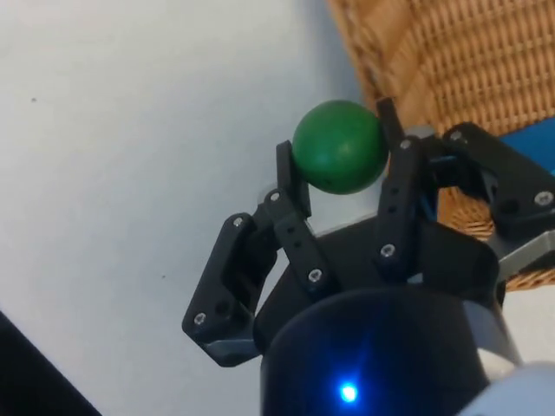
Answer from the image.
The picture puts the ball at <340, 146> at a depth of 7.7 in.
The distance between the camera and pixel <65, 358> comes out to 22.7 in.
Relative to the camera, pixel <183, 398> is deeper than pixel <388, 76> by 12.7 in.
Pixel <476, 63> sits 12.6 in from the camera.
Between pixel <516, 97> and pixel <340, 142>, the more distant from the lens is pixel <516, 97>.
The camera is separated from pixel <524, 316> by 18.9 in.
Straight-line distance, the ball at <340, 146> to pixel <65, 358>: 19.4 in.
The vector from pixel <340, 142> to pixel <476, 63> has a length of 6.7 in.
